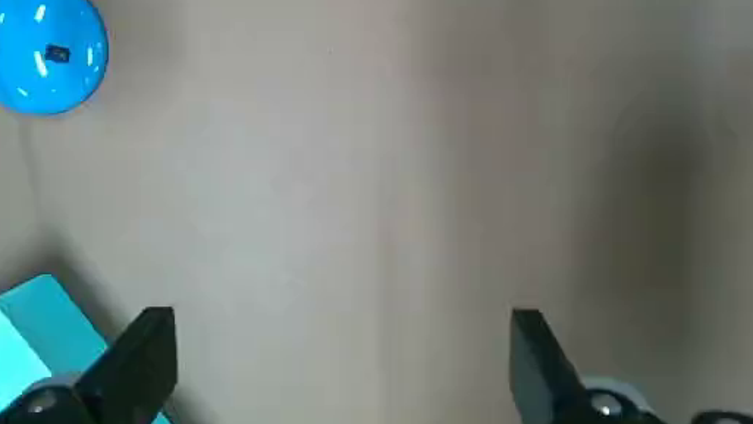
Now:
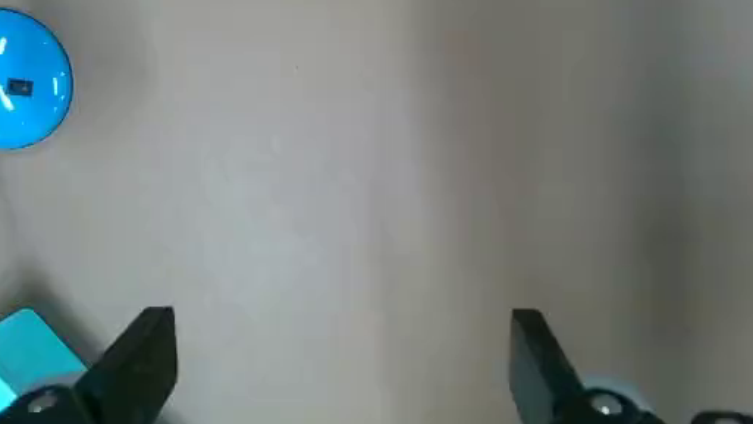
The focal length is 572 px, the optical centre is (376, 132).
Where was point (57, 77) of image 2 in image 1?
[93, 47]
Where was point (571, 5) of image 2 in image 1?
[600, 8]
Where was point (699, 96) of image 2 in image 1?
[718, 105]
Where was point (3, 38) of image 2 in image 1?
[42, 6]
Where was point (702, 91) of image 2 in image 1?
[721, 101]
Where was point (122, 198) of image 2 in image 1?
[148, 170]
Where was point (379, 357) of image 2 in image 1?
[389, 342]
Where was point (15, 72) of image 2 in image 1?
[54, 39]
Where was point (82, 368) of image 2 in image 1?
[97, 336]
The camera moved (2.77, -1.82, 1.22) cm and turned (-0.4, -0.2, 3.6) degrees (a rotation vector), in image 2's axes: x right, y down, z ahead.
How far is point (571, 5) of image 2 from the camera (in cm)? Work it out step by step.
Match in image 1: (600, 8)
Lens distortion: small
Without the rotation = (600, 8) rotated by (0.4, 0.2, -3.6) degrees = (594, -10)
Disparity in x = 594 - 571 = 23 px
Pixels from centre = 594 - 376 = 218 px
Depth = (focal length * move right - pixels from centre * move ahead) / disparity = (572 * 2.77 - 218 * 1.22) / 23 = (1584.44 - 265.96) / 23 = 1318.48 / 23 = 57.3 cm
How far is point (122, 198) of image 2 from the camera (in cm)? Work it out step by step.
Match in image 1: (148, 170)
Lens distortion: small
Without the rotation = (148, 170) rotated by (0.4, 0.2, -3.6) degrees = (153, 180)
Disparity in x = 153 - 122 = 31 px
Pixels from centre = 153 - 376 = -223 px
Depth = (focal length * move right - pixels from centre * move ahead) / disparity = (572 * 2.77 - (-223) * 1.22) / 31 = (1584.44 - (-272.06)) / 31 = 1856.5 / 31 = 59.9 cm
